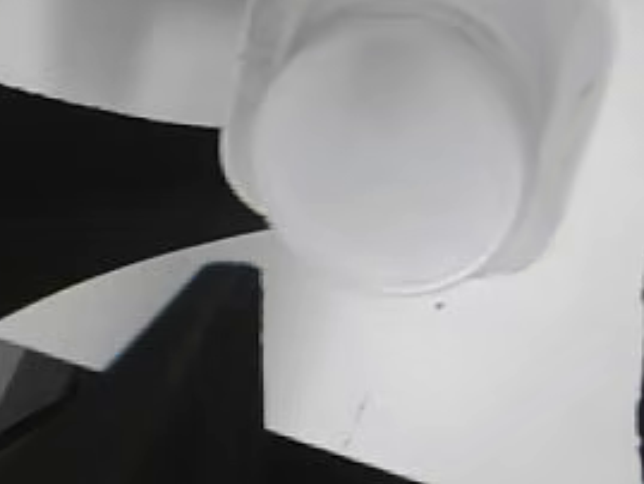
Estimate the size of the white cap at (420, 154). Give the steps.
Actual size ≈ 3.7 cm
Edges: (250, 142), (526, 163)
Apparent size = √((526 - 250)² + (163 - 142)²) = 277 px
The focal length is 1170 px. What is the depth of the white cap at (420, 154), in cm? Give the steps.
Distance = focal length × actual size / apparent size = 1170 × 3.7 / 277 = 15.6 cm
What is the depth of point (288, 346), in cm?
31.1
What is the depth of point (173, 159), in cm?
20.7
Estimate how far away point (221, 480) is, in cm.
10.3
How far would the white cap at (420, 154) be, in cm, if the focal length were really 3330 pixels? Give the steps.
Distance = focal length × actual size / apparent size = 3330 × 3.7 / 277 = 44.5 cm
